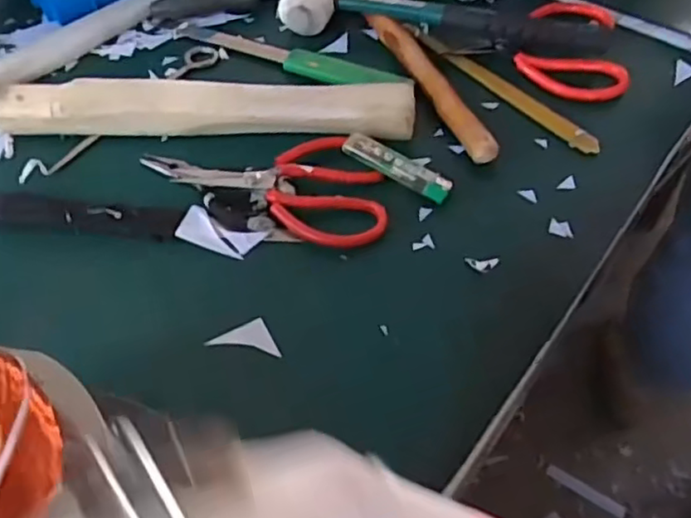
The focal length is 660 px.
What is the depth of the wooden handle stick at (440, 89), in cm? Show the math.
Edges: (381, 15), (492, 161)
Physical span ≈ 15.4 cm
Span in pixels = sqrt((492 - 381)^2 + (161 - 15)^2) = 183 px
Depth = focal length * physical span / span in pixels = 660 * 15.4 / 183 = 55.5 cm
